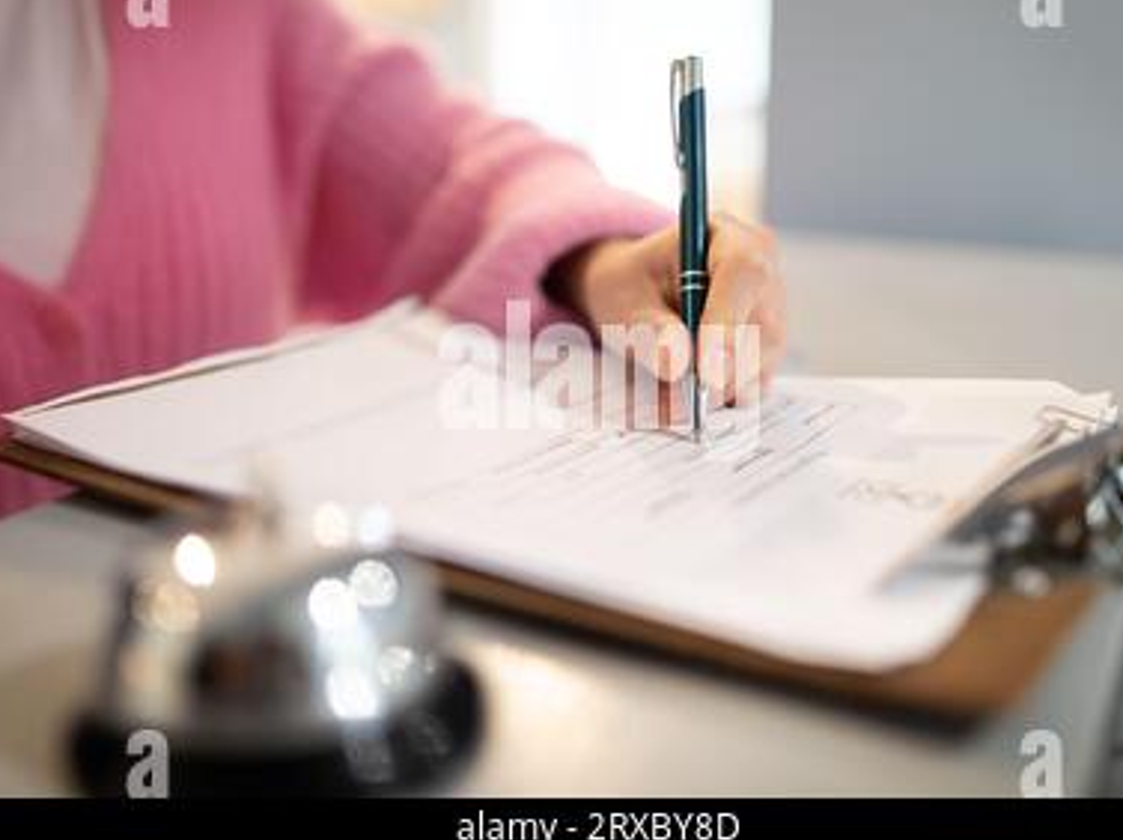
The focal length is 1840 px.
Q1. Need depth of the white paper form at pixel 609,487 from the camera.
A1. 60.0 cm

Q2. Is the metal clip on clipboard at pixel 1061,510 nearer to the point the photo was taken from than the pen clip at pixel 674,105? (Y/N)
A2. Y

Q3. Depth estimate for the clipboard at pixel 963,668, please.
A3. 50.4 cm

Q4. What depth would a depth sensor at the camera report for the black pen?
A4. 70.3 cm

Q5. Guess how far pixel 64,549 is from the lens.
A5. 58.9 cm

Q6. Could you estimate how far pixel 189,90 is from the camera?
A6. 92.1 cm

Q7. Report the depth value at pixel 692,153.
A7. 68.3 cm

